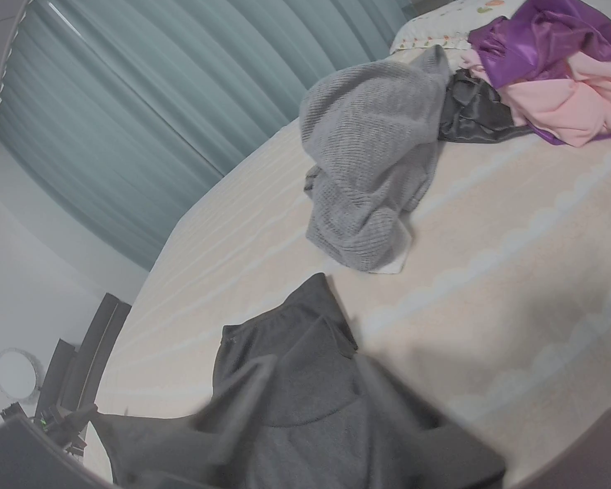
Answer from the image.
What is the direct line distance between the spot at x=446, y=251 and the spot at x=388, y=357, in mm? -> about 88 mm
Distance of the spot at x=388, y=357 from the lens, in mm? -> about 125 mm
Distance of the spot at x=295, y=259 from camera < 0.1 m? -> nope
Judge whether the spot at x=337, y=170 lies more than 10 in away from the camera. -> nope
